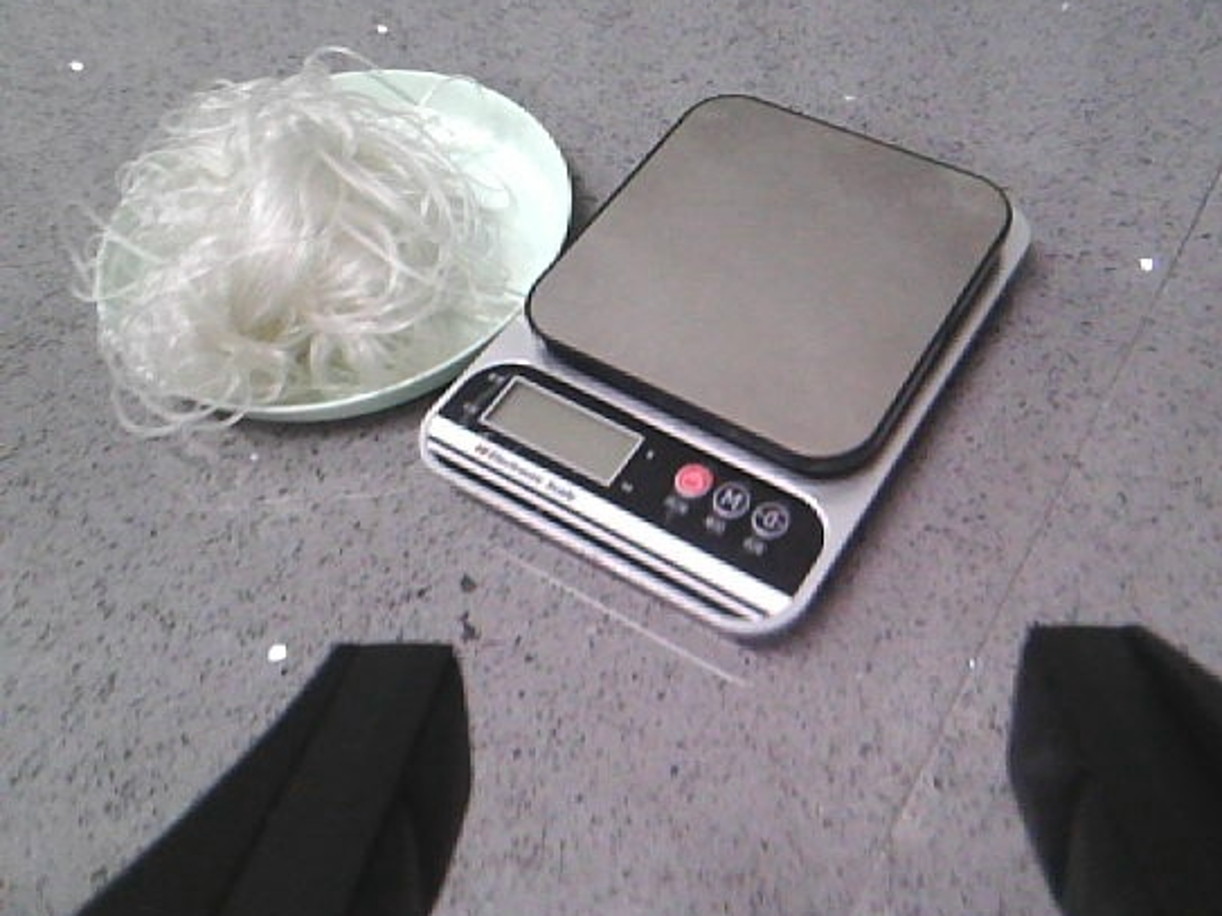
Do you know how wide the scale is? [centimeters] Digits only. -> 14.1
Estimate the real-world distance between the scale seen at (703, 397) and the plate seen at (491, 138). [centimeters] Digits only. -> 19.0
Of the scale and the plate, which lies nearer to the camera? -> scale
